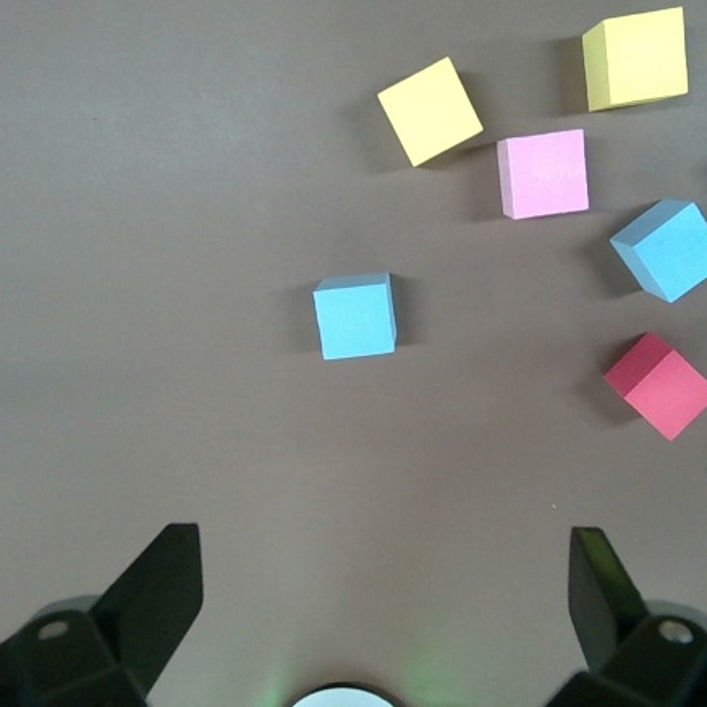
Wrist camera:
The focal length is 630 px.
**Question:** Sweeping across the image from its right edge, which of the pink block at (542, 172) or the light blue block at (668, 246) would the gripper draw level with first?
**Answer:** The light blue block.

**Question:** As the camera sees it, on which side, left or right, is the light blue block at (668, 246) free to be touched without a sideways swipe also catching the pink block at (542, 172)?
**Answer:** Right.

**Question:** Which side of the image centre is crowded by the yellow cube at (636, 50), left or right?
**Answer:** Right.

